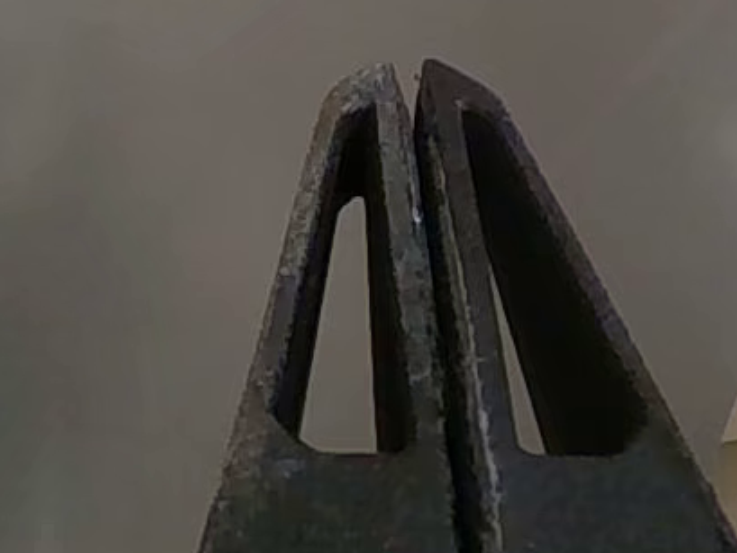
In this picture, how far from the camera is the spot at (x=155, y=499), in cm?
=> 85.3cm.
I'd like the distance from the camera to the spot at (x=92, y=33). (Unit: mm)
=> 558mm.
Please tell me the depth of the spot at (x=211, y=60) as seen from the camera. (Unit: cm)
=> 58.3cm.
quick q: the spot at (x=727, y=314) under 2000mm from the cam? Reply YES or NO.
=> YES.
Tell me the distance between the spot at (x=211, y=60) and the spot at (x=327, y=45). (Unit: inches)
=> 2.4in.
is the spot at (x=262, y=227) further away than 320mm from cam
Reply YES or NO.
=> YES.
